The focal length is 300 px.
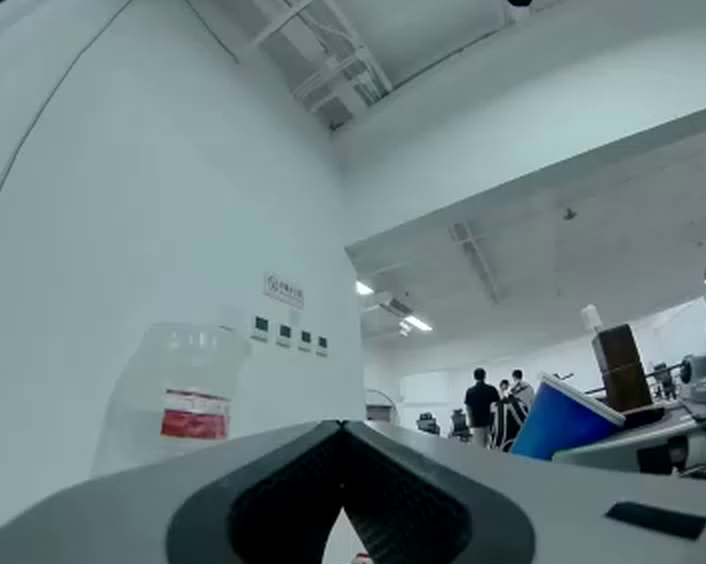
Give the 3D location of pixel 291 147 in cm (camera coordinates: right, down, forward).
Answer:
(-39.9, -87.0, 181.0)

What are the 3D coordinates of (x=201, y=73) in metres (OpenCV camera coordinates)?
(-0.774, -1.061, 1.239)

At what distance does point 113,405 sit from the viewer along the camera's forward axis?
2.097 ft

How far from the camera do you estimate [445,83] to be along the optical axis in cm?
201.6

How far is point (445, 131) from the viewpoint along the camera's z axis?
189.7 centimetres

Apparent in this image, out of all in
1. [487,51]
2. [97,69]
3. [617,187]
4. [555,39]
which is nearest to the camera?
[97,69]

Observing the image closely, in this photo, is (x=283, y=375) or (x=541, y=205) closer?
(x=283, y=375)

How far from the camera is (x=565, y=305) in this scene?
5194 millimetres

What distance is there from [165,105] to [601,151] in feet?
7.20

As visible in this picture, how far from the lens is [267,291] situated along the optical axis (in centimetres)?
129.1

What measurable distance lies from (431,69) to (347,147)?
0.98 meters

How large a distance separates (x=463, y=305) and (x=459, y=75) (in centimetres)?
454.6

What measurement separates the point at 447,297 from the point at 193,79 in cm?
506.2

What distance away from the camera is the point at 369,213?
2.04 meters

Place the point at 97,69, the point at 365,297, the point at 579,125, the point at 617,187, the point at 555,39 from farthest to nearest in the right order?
1. the point at 365,297
2. the point at 617,187
3. the point at 555,39
4. the point at 579,125
5. the point at 97,69

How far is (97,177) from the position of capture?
2.407 feet

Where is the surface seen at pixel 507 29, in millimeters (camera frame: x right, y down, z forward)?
(1253, -2031, 1823)

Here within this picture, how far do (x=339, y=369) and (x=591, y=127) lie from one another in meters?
1.99

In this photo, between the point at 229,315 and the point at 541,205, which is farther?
the point at 541,205

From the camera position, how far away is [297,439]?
0.298ft

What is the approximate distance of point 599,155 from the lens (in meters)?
1.34

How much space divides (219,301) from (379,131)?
1886mm
